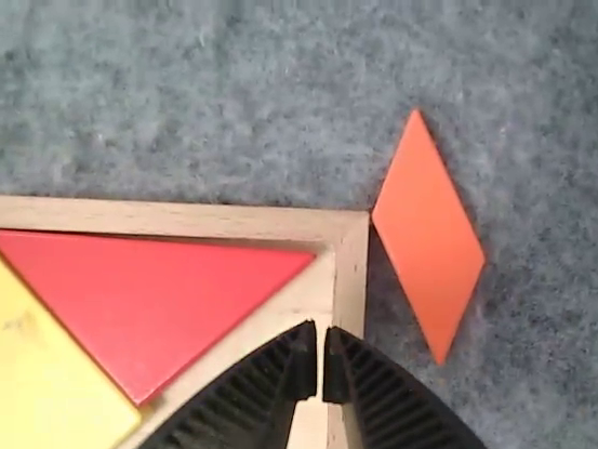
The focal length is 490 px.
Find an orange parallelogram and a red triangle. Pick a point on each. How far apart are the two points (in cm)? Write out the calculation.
Orange parallelogram: pixel (428, 239), depth: about 14.9 cm
Red triangle: pixel (151, 298), depth: about 14.3 cm
Offset across the image: about 8.3 cm
Depth offset = 14.9 - 14.3 = 0.6 cm
Distance = sqrt(offset across the image^2 + depth offset^2) = sqrt(8.3^2 + 0.6^2) = 8.3 cm
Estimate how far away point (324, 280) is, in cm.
15.2
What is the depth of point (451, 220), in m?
0.149
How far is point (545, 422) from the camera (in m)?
0.154
